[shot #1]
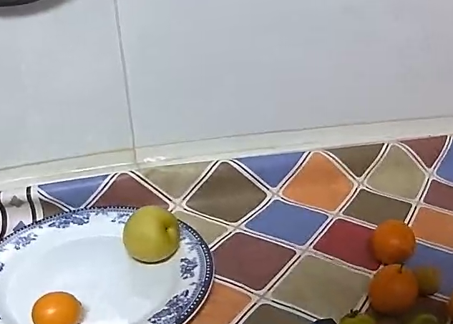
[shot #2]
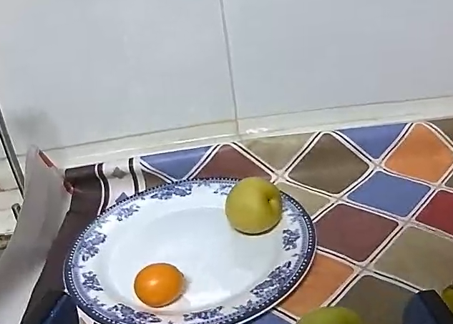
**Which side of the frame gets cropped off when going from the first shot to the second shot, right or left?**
right

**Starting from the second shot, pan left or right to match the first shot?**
right

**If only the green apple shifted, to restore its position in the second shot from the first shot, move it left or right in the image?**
right

